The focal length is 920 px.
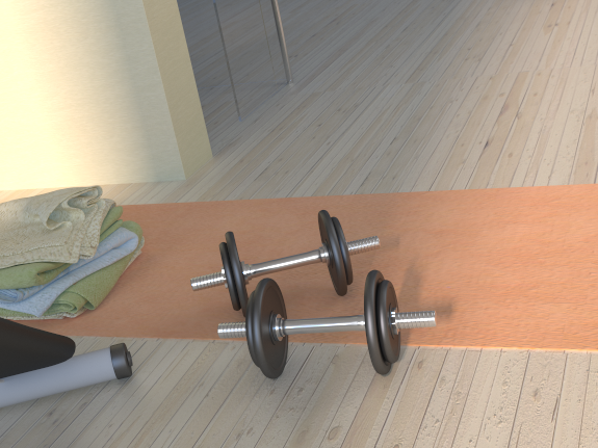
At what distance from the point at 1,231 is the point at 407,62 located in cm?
194

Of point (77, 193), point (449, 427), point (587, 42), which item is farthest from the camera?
point (587, 42)

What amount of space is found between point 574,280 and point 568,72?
1460mm

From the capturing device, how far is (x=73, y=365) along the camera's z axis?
170 centimetres

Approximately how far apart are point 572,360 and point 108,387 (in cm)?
82

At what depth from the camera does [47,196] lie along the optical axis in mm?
2203

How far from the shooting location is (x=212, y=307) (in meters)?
1.94

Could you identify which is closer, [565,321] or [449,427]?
[449,427]

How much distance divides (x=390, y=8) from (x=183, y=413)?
11.5ft

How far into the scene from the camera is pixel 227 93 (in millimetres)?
3717

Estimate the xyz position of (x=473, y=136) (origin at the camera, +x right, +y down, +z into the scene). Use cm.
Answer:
(49, -25, 264)

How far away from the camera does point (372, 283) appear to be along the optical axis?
1.54 metres

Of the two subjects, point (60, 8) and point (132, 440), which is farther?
point (60, 8)

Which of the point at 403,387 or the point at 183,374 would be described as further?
the point at 183,374

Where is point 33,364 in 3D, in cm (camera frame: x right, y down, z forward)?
(-44, 23, 151)

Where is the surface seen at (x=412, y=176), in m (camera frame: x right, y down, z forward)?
(0.30, -0.13, 2.44)

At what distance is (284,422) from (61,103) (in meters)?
1.63

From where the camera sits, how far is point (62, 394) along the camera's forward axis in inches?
68.0

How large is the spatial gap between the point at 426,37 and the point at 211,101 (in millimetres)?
988

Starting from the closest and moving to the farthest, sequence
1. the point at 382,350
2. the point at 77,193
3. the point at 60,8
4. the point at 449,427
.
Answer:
1. the point at 449,427
2. the point at 382,350
3. the point at 77,193
4. the point at 60,8

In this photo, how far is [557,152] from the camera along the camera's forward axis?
2406 mm

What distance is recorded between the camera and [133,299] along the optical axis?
2.05 metres

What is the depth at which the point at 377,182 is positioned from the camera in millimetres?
2450
